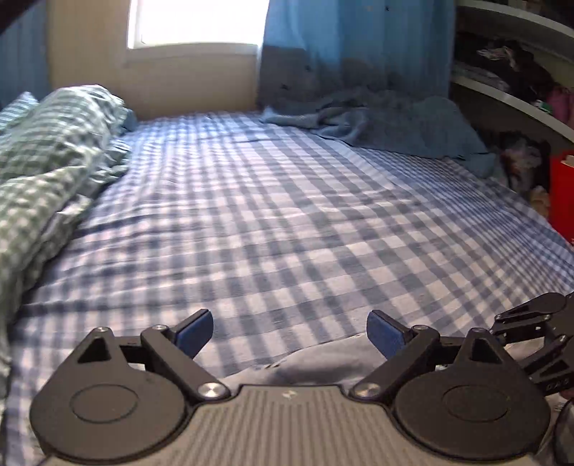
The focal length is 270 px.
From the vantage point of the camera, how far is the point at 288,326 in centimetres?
24.9

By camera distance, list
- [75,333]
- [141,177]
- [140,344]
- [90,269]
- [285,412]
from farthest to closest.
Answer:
[141,177]
[90,269]
[75,333]
[140,344]
[285,412]

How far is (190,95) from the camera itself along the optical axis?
2.623 ft

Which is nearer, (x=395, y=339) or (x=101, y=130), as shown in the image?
(x=395, y=339)

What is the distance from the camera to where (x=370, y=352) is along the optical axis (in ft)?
0.68

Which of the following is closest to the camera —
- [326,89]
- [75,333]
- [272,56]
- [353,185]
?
[75,333]

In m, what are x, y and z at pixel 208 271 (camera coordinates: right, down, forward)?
(-0.092, 0.027, 0.289)

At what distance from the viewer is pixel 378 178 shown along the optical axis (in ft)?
1.81

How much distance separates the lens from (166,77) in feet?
2.36

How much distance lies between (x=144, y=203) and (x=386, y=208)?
0.41 metres

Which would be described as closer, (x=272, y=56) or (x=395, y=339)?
(x=395, y=339)

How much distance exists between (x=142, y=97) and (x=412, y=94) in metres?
1.19

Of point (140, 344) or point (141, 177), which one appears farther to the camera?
point (141, 177)

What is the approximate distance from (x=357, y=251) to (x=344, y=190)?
0.594 feet

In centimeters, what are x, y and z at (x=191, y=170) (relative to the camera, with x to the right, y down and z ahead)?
(-19.1, -15.0, 47.7)

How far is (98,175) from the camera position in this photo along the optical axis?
14.35 inches

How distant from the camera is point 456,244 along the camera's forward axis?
403mm

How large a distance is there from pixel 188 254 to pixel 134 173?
0.29 metres

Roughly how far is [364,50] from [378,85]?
18.5 centimetres

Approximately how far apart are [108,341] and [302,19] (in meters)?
1.15

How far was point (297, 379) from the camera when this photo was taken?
0.607 ft

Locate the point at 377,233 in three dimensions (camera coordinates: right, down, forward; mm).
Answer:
(134, -22, 390)

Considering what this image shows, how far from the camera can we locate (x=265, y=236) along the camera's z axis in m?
0.35
